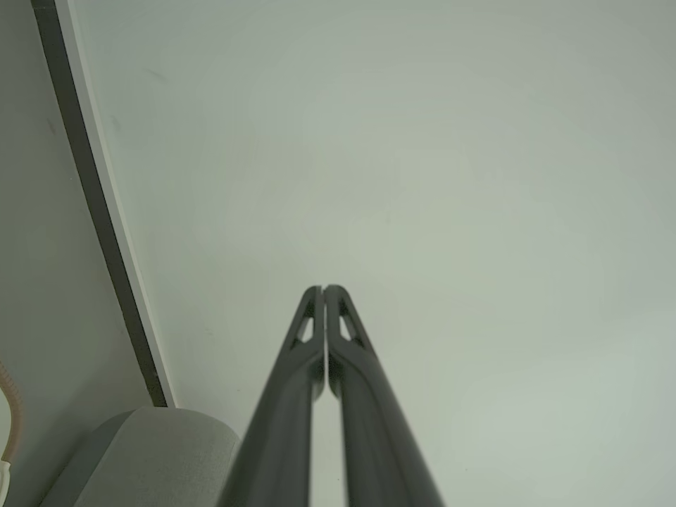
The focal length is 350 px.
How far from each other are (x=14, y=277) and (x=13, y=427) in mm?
266

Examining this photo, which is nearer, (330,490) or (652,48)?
(652,48)

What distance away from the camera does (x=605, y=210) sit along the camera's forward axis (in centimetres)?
69.9

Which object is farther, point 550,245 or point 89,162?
point 550,245

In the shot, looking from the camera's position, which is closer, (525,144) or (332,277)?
(525,144)

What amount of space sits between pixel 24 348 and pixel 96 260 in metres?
0.231

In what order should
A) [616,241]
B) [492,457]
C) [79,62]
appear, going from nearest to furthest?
[79,62], [616,241], [492,457]

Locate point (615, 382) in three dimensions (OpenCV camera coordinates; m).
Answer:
(0.728, 0.338, 0.901)

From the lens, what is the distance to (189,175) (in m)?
0.651

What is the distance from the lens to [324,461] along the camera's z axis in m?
0.987

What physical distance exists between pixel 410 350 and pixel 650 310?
1.821ft

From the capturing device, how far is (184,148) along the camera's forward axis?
0.629m

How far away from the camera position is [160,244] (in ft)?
2.335

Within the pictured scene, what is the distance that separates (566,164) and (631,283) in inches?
13.40

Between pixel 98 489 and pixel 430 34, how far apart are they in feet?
3.032

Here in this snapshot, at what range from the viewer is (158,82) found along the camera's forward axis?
0.579 meters

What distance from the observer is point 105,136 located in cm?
61.5

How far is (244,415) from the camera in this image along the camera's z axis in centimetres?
94.3

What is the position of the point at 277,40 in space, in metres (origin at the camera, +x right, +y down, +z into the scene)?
(-0.097, -0.345, 0.560)

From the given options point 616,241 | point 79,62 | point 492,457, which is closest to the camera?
point 79,62

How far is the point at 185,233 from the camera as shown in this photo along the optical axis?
0.703 m

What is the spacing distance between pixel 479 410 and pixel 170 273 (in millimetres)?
881

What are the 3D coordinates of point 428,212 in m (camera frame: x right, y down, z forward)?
(0.178, -0.080, 0.694)
